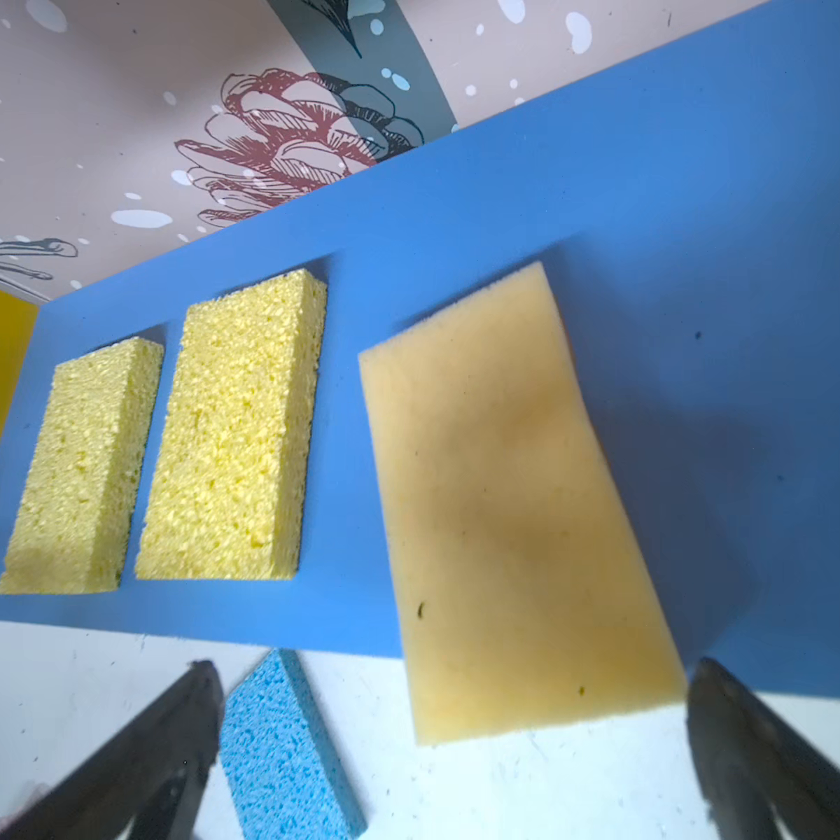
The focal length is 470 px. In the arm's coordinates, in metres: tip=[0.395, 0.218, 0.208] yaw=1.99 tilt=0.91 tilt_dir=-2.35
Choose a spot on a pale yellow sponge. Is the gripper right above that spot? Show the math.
Pale yellow sponge: at (227, 488)
Going straight down, the gripper lands at: (502, 665)
Gap right in the image ≈ -0.116 m
Gap up in the image ≈ 0.055 m
Image right, in the arm's axes = (cos(yaw), sin(yaw)) = (cos(1.99), sin(1.99)) = (-0.407, 0.913)
Image up, in the arm's axes = (-sin(yaw), cos(yaw)) = (-0.913, -0.407)
Move = gap right · image right + gap up · image up = -0.116 · (-0.407, 0.913) + 0.055 · (-0.913, -0.407) = (-0.003, -0.128) m
Goal = tip + move = (0.395, 0.218) + (-0.003, -0.128) = (0.392, 0.090) m
Length of the move = √((-0.003)² + (-0.128)²) = 0.128 m
Lined up (within 0.02 m)? 0.128 ≥ 0.02, so no
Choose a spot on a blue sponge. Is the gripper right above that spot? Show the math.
Blue sponge: at (278, 757)
Going straight down, the gripper lands at: (502, 665)
Gap right in the image ≈ -0.212 m
Gap up in the image ≈ -0.074 m
Image right, in the arm's axes = (cos(yaw), sin(yaw)) = (cos(1.99), sin(1.99)) = (-0.407, 0.913)
Image up, in the arm's axes = (-sin(yaw), cos(yaw)) = (-0.913, -0.407)
Move = gap right · image right + gap up · image up = -0.212 · (-0.407, 0.913) + (-0.074) · (-0.913, -0.407) = (0.154, -0.163) m
Goal = tip + move = (0.395, 0.218) + (0.154, -0.163) = (0.549, 0.055) m
Length of the move = √(0.154² + (-0.163)²) = 0.224 m
Lined up (within 0.02 m)? 0.224 ≥ 0.02, so no
